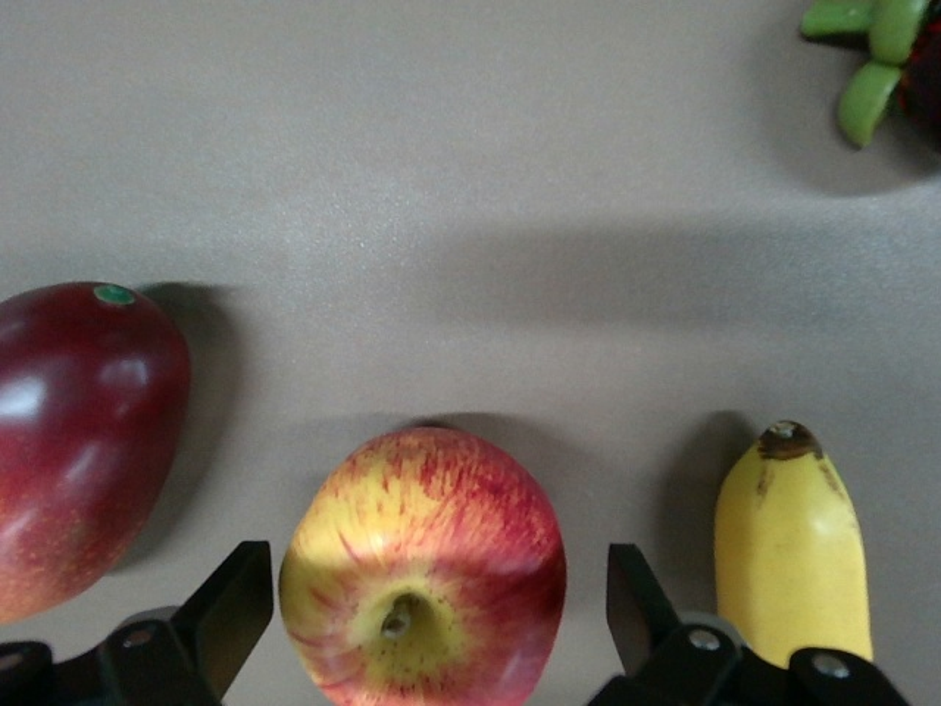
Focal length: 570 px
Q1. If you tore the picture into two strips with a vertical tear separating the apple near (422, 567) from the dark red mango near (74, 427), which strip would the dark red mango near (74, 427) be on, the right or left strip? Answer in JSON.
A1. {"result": "left"}

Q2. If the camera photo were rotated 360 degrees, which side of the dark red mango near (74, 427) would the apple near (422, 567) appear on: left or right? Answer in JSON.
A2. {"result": "right"}

